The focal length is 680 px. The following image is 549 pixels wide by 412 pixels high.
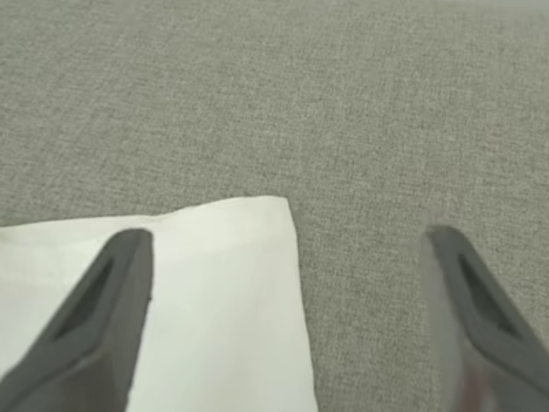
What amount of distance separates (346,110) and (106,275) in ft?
0.62

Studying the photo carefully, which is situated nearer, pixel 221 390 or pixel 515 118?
pixel 221 390

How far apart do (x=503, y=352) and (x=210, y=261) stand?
156mm

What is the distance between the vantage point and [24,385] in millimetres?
78

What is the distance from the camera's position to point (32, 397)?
7.7 cm

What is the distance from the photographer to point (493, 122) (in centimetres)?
26.7

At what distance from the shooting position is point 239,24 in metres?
0.31

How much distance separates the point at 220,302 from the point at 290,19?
148 mm

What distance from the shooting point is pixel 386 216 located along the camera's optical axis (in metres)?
0.24

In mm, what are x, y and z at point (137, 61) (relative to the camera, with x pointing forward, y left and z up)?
(294, 59, 63)

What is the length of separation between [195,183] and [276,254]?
45 mm

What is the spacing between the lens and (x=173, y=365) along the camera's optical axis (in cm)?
21.3

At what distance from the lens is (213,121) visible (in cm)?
27.2

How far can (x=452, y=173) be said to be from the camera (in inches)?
9.93

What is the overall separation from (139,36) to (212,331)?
15.1 cm

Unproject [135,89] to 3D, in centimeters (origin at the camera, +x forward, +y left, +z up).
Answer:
(28.4, 5.8, 4.8)

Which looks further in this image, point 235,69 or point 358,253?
point 235,69

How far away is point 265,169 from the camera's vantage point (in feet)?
0.84

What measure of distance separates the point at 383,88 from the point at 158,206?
10.5 cm

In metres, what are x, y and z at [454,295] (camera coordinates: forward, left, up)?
(0.091, -0.024, -0.012)
